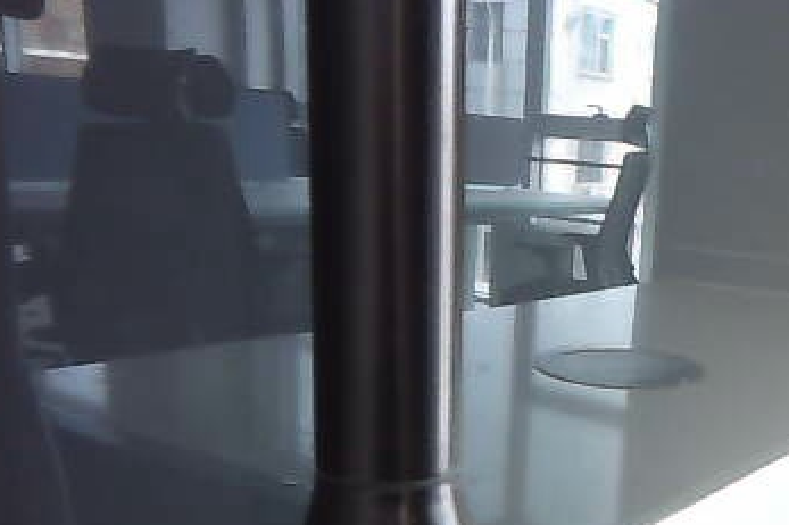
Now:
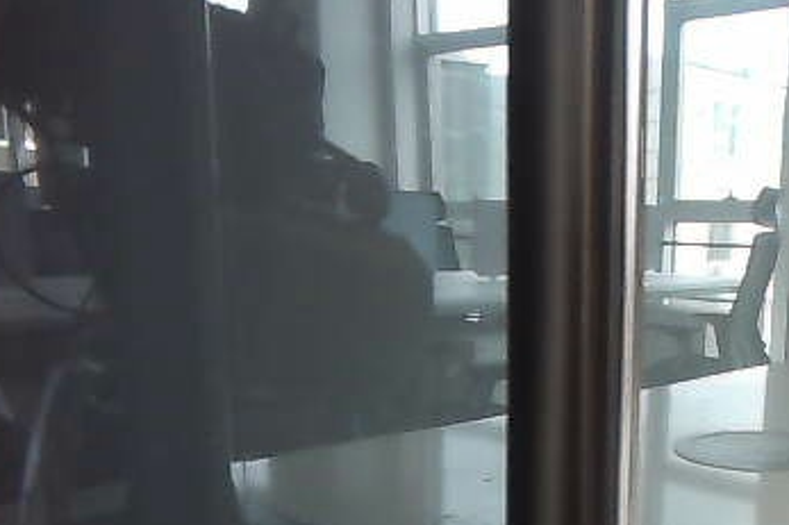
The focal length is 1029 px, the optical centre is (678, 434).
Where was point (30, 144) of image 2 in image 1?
out of view
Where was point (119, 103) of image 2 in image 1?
out of view
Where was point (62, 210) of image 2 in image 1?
out of view
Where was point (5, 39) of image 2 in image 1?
out of view
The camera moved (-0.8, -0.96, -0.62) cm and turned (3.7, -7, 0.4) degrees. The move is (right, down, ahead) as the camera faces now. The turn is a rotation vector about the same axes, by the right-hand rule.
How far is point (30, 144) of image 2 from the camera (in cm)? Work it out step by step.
Same point in image 1: out of view, so can't triangulate
Depth by eye ≈ 18.3 cm
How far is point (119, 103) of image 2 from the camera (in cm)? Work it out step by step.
Same point in image 1: out of view, so can't triangulate
Depth by eye ≈ 19.4 cm
